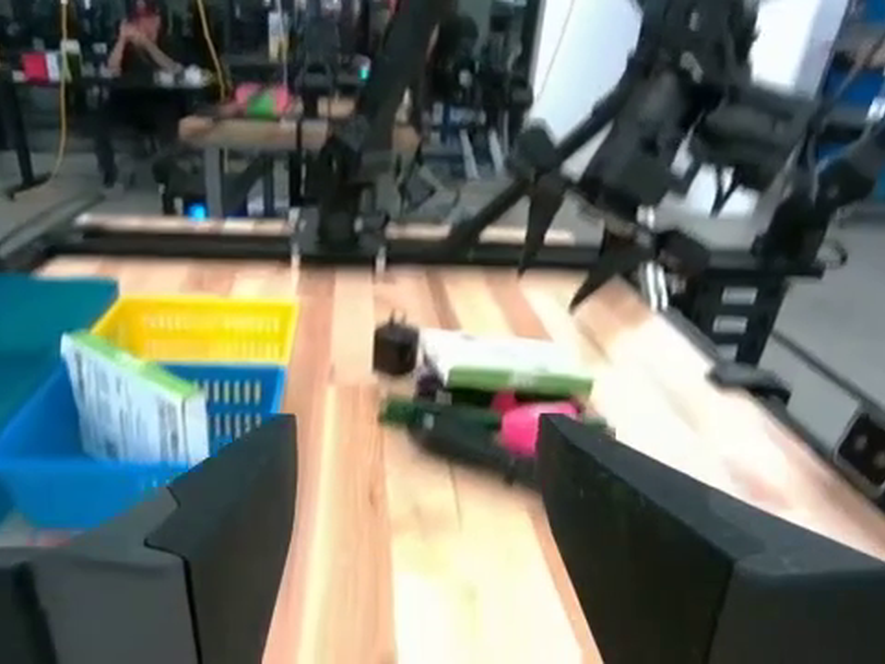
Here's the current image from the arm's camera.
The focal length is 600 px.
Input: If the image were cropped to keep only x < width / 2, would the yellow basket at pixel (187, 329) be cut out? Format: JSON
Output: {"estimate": "no"}
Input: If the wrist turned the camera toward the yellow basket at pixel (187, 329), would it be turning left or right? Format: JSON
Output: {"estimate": "left"}
